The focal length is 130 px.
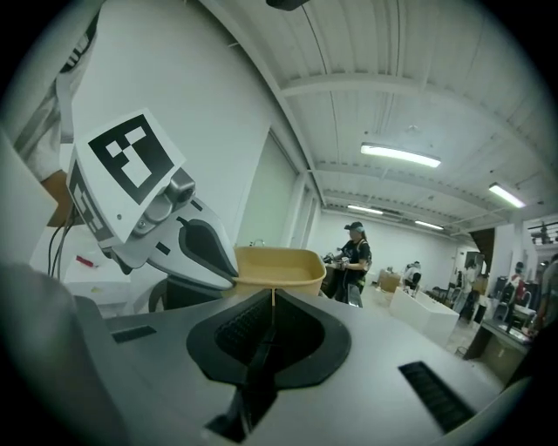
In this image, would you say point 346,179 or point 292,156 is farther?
point 346,179

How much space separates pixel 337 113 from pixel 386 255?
4882 mm

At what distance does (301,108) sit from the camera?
141.2 centimetres

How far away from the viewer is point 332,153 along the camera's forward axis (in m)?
2.212

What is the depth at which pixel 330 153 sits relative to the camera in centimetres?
223.1

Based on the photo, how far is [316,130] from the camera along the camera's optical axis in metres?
1.748

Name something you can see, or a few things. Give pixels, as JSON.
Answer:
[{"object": "container", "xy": [274, 266]}]

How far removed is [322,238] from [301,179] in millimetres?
2792

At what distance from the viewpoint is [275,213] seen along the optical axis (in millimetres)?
2332

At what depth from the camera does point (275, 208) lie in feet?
7.442

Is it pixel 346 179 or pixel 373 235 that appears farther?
pixel 373 235

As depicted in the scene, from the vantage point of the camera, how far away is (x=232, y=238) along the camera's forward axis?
1297 mm

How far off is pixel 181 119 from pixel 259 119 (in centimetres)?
86.2

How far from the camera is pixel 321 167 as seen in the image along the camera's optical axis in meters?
2.609

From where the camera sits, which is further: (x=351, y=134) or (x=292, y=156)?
(x=292, y=156)

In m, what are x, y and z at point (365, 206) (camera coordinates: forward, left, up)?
(3.742, -2.838, 0.536)

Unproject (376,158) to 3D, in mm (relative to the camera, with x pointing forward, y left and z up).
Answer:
(1853, -1738, 1147)

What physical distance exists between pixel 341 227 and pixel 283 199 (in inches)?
121.72
